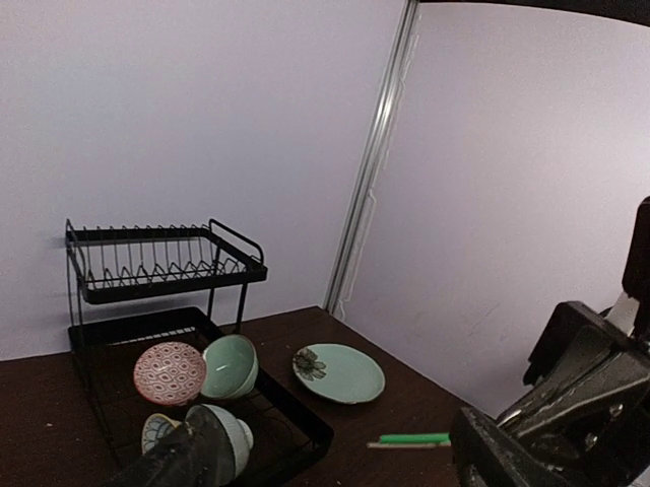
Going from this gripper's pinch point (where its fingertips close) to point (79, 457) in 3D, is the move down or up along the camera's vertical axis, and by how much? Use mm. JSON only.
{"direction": "down", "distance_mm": 226}

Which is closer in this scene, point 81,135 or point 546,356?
point 546,356

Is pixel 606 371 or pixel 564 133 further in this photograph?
pixel 564 133

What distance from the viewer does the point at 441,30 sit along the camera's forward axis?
2.423 ft

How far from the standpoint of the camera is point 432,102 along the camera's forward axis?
0.782 metres

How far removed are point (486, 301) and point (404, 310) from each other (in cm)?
22.6

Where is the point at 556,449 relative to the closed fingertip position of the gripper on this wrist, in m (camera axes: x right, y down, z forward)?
(0.100, 0.037, 0.022)

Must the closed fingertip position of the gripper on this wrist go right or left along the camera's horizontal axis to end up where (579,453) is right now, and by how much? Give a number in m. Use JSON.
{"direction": "right", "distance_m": 0.116}

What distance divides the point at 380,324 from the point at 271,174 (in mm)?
498

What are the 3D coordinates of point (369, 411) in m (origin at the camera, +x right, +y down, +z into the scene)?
(0.066, 0.301, 0.605)

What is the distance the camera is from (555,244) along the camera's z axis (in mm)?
608

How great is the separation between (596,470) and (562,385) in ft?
0.229

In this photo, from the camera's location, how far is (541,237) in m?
0.628

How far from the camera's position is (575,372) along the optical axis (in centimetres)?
11.5

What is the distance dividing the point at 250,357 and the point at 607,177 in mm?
747

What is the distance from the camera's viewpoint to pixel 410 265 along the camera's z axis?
0.853 m

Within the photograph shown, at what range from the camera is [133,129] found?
0.472m

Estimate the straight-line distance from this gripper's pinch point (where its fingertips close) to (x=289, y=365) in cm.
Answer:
62.7

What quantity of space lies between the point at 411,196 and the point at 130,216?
0.642 meters

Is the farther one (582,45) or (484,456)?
(582,45)

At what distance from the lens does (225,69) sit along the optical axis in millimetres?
545

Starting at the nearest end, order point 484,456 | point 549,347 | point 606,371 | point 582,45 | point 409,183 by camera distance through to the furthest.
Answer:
1. point 484,456
2. point 606,371
3. point 549,347
4. point 582,45
5. point 409,183

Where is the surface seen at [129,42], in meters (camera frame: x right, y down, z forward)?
(-0.326, -0.337, 0.404)

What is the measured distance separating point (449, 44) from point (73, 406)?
3.609 feet

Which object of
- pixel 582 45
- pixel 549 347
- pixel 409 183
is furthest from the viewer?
pixel 409 183

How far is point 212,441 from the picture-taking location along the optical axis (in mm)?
88

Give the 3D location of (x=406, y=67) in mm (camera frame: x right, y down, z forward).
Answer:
(195, -505, 820)
